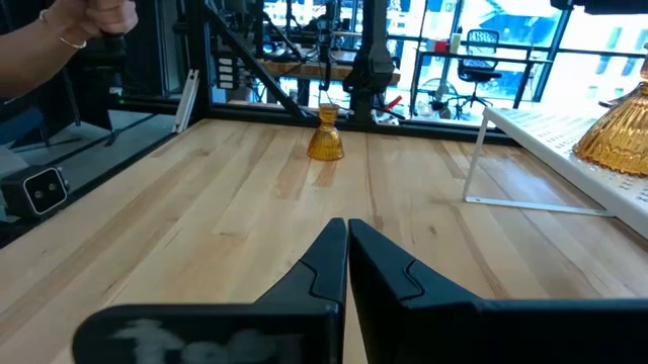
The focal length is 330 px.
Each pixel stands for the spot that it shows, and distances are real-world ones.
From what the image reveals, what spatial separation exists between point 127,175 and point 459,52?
3.308 m

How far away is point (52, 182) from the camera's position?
0.376m

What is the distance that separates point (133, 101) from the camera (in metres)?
0.761

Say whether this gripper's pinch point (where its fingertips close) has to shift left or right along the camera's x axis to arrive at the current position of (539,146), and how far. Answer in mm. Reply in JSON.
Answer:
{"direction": "right", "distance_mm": 190}

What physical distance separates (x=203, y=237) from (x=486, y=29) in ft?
11.453

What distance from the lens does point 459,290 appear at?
6.2 cm

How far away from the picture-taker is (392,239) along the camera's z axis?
384mm

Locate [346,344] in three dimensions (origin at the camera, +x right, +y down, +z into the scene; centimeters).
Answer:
(1.9, 12.7, 25.7)

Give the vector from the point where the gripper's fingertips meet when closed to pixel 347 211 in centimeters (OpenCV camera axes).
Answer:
(2.3, 2.1, 32.3)

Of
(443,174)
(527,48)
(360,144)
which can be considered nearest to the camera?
(443,174)

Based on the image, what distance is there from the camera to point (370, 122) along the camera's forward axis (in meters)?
0.737

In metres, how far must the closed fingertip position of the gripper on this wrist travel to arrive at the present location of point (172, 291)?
0.246

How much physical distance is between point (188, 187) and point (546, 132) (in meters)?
0.442

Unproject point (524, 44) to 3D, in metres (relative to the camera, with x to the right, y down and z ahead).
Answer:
(1.923, -1.302, 3.092)

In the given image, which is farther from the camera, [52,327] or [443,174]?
[443,174]

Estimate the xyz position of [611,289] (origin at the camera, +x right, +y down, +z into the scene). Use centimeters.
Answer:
(29.1, 10.9, 32.8)

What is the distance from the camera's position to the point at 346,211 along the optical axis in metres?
0.432

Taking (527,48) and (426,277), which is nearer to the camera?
(426,277)

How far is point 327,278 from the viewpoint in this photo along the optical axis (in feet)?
0.219

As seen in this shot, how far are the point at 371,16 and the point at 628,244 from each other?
550 mm

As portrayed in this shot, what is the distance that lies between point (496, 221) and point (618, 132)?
0.201m

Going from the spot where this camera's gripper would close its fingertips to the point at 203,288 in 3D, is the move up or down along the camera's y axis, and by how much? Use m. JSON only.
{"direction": "down", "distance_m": 0.078}

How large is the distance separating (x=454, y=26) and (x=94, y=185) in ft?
10.979

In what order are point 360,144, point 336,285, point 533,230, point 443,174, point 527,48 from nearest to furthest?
1. point 336,285
2. point 533,230
3. point 443,174
4. point 360,144
5. point 527,48

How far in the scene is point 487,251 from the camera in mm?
374

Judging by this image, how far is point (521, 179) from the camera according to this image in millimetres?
563

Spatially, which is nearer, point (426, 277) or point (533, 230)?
point (426, 277)
